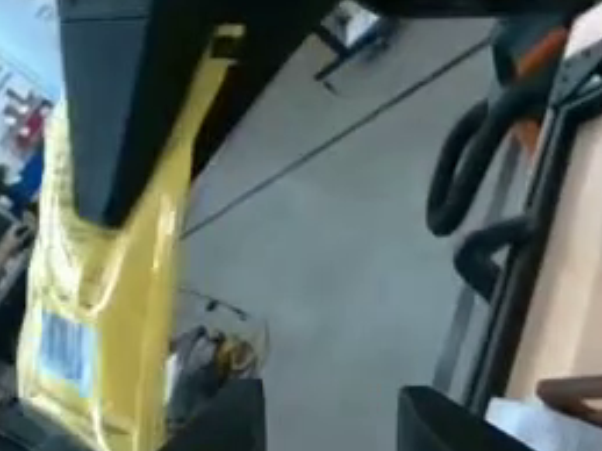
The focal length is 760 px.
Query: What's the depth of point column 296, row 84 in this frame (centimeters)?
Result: 541.9
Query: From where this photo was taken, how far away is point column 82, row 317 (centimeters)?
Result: 12.9
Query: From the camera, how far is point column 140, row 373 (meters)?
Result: 0.120
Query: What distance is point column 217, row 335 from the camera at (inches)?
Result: 134.6
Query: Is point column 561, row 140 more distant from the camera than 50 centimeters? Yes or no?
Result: Yes
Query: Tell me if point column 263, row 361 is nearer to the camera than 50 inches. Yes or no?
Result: No
